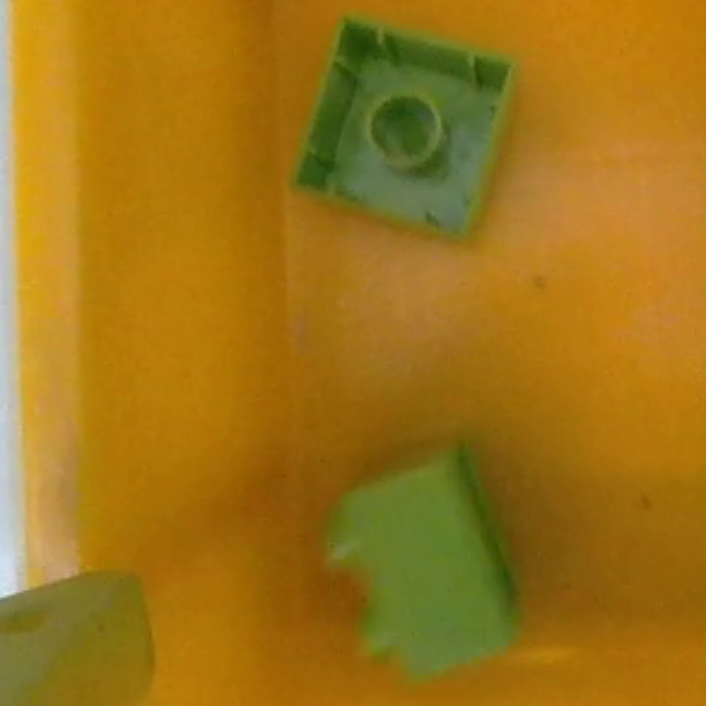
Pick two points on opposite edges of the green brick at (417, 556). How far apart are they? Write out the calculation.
True span ≈ 3.1 cm
Edge pixels: (387, 475), (458, 665)
Span in pixels = √((458 − 387)² + (665 − 475)²) = 203 px
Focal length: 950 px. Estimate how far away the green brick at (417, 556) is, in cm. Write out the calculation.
Distance = focal length × true span ÷ span in pixels = 950 × 3.1 ÷ 203 = 14.5 cm
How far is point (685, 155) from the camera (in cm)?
17.5
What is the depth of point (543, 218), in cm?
17.8
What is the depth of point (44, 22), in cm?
11.1
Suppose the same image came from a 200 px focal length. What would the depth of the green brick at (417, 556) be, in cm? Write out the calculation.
Distance = focal length × true span ÷ span in pixels = 200 × 3.1 ÷ 203 = 3.1 cm
